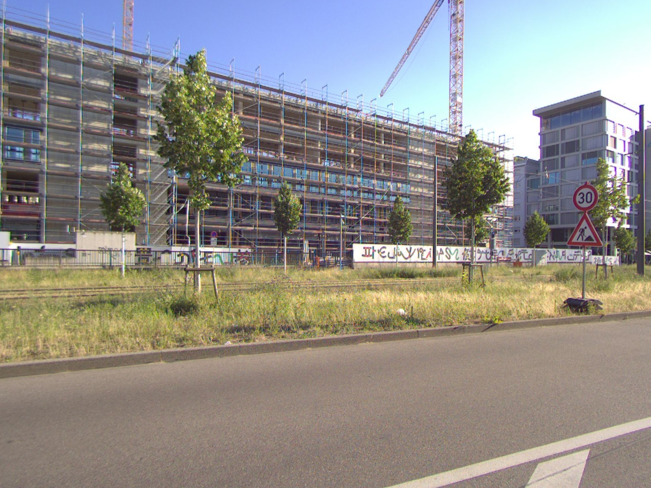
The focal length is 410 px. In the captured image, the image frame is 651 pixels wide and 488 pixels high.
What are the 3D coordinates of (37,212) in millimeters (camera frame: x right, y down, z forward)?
(-26043, -2680, 36768)

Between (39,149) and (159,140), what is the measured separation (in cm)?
3598

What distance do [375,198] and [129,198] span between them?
4062cm

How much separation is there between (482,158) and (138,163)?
37.0 m

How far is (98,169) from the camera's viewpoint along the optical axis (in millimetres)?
39450

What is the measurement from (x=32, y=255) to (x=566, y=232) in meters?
36.0

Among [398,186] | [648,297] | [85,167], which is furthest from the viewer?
[398,186]

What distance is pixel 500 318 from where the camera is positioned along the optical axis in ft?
25.7

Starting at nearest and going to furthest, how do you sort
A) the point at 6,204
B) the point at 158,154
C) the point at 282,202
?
1. the point at 158,154
2. the point at 282,202
3. the point at 6,204

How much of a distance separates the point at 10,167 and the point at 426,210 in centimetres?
5191

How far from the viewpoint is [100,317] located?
7.62 meters

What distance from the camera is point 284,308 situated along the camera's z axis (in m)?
8.37

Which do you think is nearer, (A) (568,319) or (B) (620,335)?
(B) (620,335)

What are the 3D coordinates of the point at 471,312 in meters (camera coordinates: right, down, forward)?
(3.00, 1.35, 8.41)

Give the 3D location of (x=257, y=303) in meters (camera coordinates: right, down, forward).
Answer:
(-1.48, 1.24, 8.91)

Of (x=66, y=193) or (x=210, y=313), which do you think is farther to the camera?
(x=66, y=193)

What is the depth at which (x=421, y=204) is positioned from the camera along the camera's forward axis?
63.6m

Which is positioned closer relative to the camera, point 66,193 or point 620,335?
point 620,335

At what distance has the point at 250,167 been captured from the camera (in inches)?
1886

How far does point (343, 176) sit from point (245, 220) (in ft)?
45.8

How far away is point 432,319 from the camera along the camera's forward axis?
770 centimetres

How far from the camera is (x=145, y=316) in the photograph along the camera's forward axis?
7657 mm

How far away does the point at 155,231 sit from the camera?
42231 millimetres
